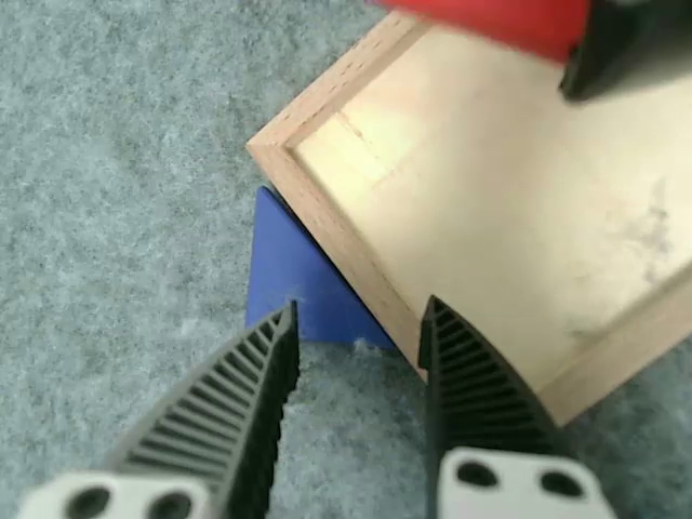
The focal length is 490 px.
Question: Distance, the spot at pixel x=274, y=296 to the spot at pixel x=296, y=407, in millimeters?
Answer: 33 millimeters

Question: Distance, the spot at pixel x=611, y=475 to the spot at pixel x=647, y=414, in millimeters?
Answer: 18 millimeters

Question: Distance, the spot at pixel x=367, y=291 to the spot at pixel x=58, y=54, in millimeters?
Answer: 147 millimeters

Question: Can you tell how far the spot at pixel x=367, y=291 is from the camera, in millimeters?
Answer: 138 millimeters

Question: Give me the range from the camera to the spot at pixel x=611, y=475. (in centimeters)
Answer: 12.6 centimeters

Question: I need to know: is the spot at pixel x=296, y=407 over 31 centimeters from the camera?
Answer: no

